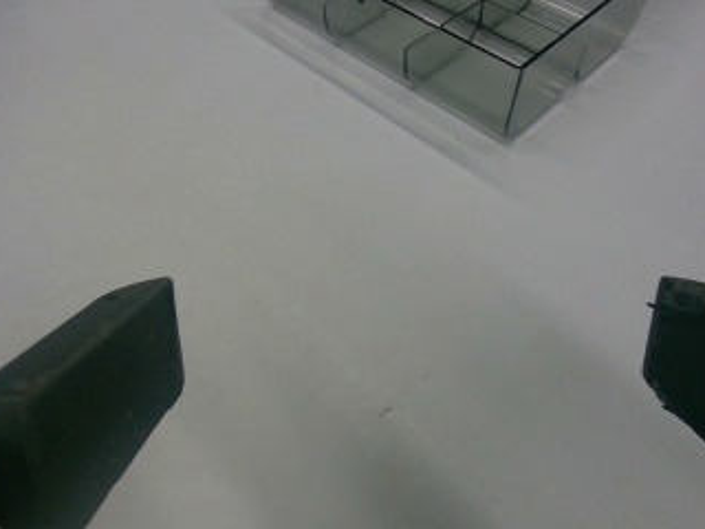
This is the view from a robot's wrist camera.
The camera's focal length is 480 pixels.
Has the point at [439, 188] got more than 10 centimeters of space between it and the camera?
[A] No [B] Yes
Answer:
[B] Yes
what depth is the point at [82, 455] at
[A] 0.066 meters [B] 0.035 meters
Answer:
[A] 0.066 meters
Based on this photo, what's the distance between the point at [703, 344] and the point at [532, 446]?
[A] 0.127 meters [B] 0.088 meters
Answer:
[B] 0.088 meters
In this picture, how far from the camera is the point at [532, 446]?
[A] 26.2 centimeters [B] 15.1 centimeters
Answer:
[B] 15.1 centimeters
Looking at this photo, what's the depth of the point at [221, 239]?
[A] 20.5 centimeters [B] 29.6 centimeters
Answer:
[A] 20.5 centimeters
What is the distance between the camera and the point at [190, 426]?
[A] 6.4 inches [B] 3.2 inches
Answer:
[A] 6.4 inches
